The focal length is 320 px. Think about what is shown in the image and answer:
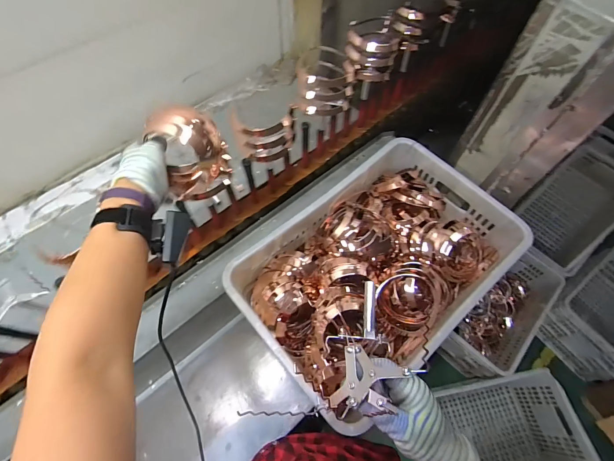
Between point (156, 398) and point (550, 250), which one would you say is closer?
point (156, 398)

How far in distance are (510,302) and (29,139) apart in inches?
68.34

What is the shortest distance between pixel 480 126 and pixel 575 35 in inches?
8.56

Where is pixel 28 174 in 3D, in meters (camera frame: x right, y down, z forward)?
(-0.649, -0.130, 0.739)

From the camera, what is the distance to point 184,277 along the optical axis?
691 millimetres

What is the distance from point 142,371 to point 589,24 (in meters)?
1.045

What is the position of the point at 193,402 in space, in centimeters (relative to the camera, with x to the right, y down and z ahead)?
(-26.7, 40.3, 74.4)

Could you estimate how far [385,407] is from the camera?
0.303 m

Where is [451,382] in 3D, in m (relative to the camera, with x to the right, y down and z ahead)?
(0.623, 0.657, 1.367)

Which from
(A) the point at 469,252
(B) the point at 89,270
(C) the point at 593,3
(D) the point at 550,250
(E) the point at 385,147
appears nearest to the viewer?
(B) the point at 89,270

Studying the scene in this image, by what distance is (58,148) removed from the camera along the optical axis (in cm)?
73.9

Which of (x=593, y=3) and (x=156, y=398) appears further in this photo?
(x=156, y=398)

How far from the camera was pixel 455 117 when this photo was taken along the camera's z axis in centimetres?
120.3

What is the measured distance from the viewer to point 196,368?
0.771 metres

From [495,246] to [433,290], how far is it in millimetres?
230

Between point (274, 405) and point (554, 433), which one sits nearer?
point (274, 405)

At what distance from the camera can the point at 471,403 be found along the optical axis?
132.4cm

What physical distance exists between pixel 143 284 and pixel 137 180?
0.136 meters

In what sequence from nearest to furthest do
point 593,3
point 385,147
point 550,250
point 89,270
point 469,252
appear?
point 89,270 < point 593,3 < point 469,252 < point 385,147 < point 550,250

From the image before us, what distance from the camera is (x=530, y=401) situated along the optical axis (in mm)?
1236

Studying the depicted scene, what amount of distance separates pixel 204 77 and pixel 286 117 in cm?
47.3

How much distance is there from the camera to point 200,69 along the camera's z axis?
0.853m

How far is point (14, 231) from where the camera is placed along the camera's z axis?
729 mm
